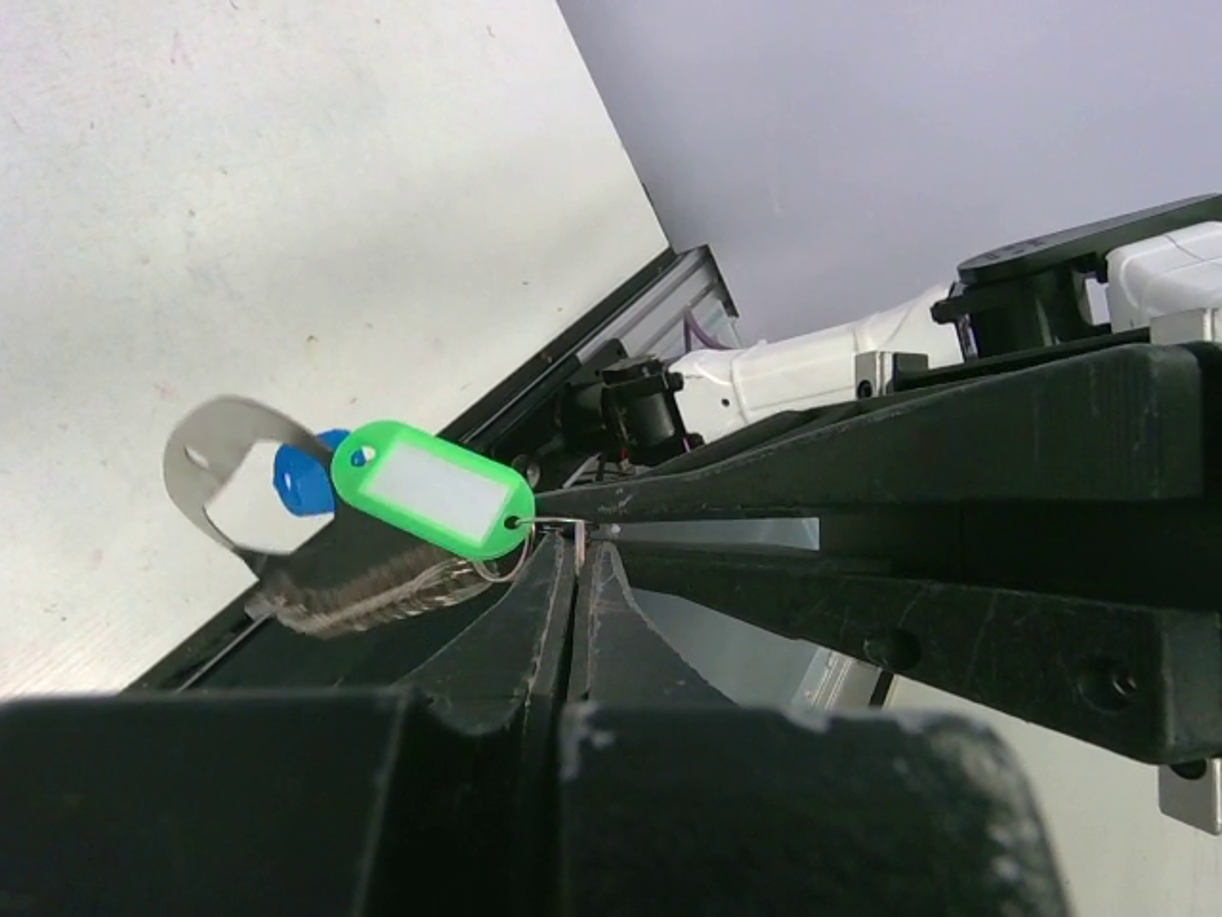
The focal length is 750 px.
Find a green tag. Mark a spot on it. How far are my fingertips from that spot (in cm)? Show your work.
Where the fingertips would meet: at (581, 553), depth ≈ 14.9 cm
Green tag: at (426, 486), depth ≈ 16.3 cm
Forward = object depth − fingertip depth = 16.3 − 14.9 = 1.4 cm
Right of the fingertips ≈ -3.4 cm
Down from the fingertips ≈ -1.3 cm
Straight-line distance = √(forward² + right² + down²) = √(1.4² + (-3.4)² + (-1.3)²) = 3.9 cm
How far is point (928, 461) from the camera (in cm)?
12.3
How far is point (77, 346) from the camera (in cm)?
40.8
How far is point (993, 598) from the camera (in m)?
0.117
